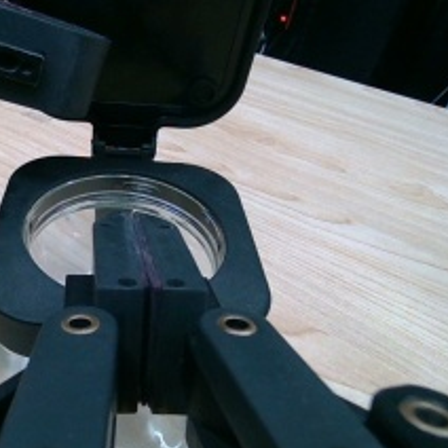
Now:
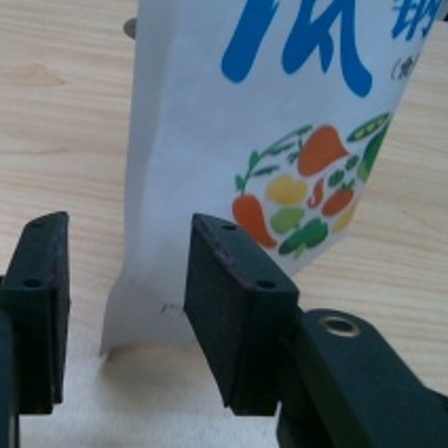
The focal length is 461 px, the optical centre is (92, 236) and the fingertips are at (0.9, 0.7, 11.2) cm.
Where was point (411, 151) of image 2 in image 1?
out of view
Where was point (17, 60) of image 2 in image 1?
[401, 176]
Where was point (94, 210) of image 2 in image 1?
out of view
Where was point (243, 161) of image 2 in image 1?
out of view
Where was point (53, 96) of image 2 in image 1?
[446, 219]
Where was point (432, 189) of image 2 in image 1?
out of view
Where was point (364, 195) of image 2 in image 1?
out of view
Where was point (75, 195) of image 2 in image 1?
out of view
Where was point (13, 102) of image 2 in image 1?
[408, 214]
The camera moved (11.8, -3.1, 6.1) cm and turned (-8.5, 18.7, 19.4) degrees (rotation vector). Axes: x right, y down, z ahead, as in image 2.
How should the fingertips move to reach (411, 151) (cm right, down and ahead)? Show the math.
In image 1: out of view, so can't triangulate
Estimated depth ≈ 23.7 cm
Right of the camera ≈ 16.6 cm
Down from the camera ≈ -4.4 cm
Offset = (right, down, depth) − fingertips = (16.6, -4.4, 23.7) − (0.9, 0.7, 11.2) = (15.7, -5.1, 12.5) cm
Between the fingers? no
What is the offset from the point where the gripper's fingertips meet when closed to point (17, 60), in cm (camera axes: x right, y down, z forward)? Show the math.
In image 1: (401, 176)
Lens distortion: small
Corrected for the turn = (401, 176) rotated by (8.5, -18.7, -19.4) degrees = (184, 51)
Shift in x = 184 − 17 = 167 px
Pixels from centre = 184 − 92 = 92 px
Depth = (focal length × move right − pixels from centre × move ahead) / shift = (461 × 11.8 − 92 × 6.1) / 167 = (5439.8 − 561.2) / 167 = 4878.6 / 167 = 29.2 cm
Right of the camera = (x − centre x) × depth / focal length = (17 − 92) × 29.2 / 461 = -4.8 cm
Down from the camera = (y − centre y) × depth / focal length = (60 − 236) × 29.2 / 461 = -11.1 cm
Offset = (right, down, depth) − fingertips = (-4.8, -11.1, 29.2) − (0.9, 0.7, 11.2) = (-5.7, -11.8, 18.0) cm
Between the fingers? no
